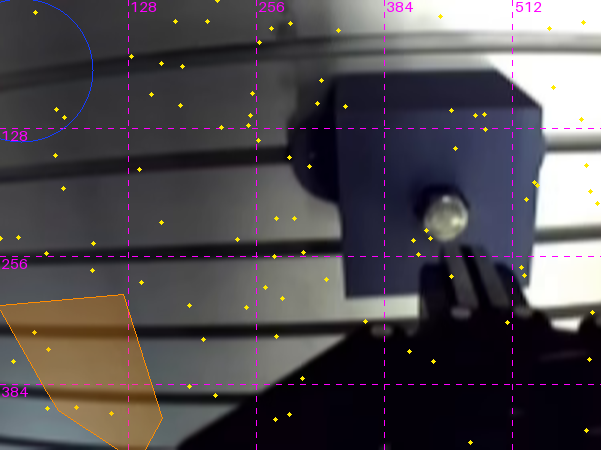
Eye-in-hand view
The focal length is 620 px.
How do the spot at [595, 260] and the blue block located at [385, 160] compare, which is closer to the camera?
blue block located at [385, 160]
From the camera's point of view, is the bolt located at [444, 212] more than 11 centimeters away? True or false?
True
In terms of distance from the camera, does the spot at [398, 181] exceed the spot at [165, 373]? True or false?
False
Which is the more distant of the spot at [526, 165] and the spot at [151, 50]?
spot at [151, 50]
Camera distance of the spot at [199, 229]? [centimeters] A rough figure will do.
31
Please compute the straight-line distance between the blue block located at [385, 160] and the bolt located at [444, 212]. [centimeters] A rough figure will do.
3
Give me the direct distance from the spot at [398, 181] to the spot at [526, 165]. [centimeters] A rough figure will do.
5
